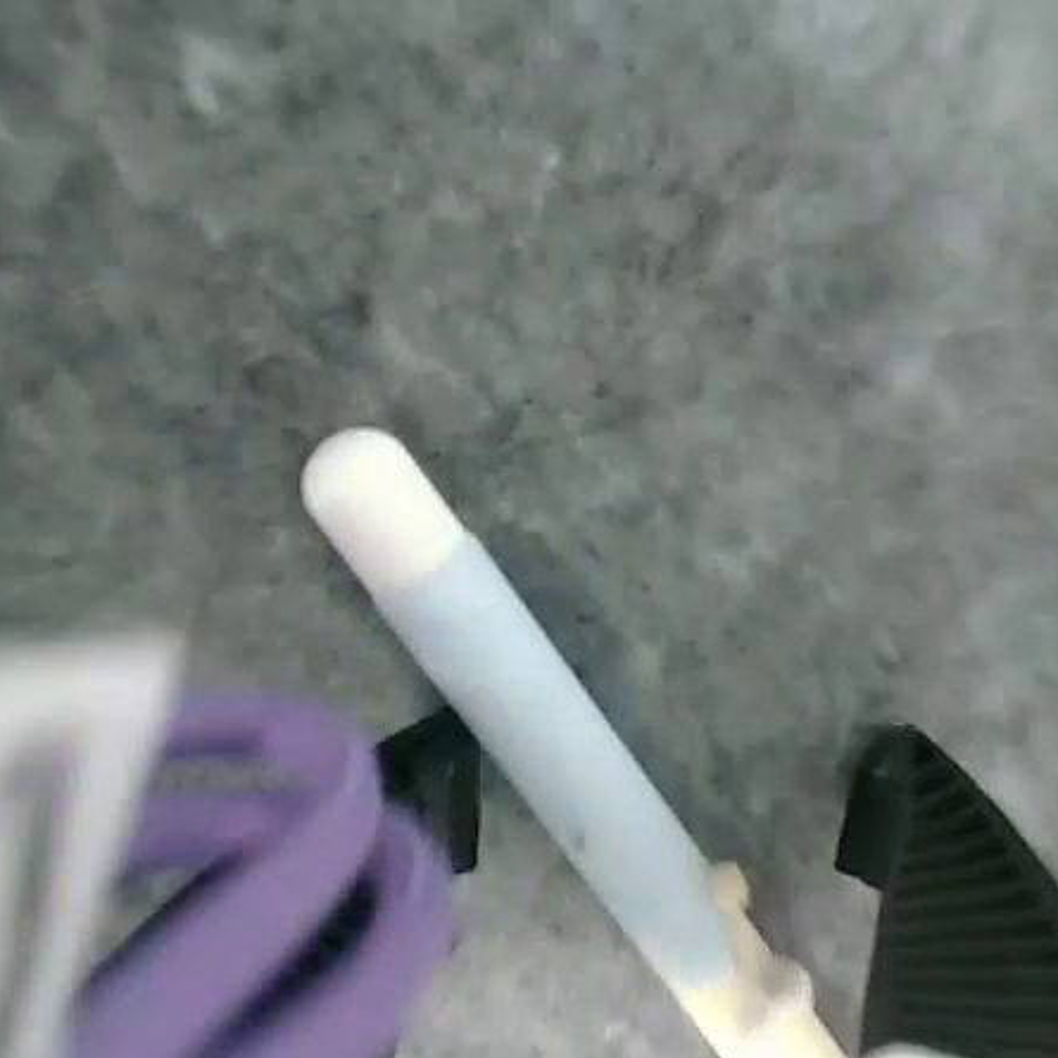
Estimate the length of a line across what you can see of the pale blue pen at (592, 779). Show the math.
Actual size ≈ 1.2 cm
Endpoints: (539, 821), (630, 751)
Size in pixels = sqrt((630 - 539)^2 + (821 - 751)^2) = 115 px
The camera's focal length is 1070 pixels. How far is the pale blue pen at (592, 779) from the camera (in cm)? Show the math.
Distance = focal length * actual size / size in pixels = 1070 * 1.2 / 115 = 11.2 cm
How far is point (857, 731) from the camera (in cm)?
12.1
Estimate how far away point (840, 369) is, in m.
0.108
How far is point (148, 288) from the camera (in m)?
0.104
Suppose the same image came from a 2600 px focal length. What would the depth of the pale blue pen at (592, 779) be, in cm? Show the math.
Distance = focal length * actual size / size in pixels = 2600 * 1.2 / 115 = 27.1 cm
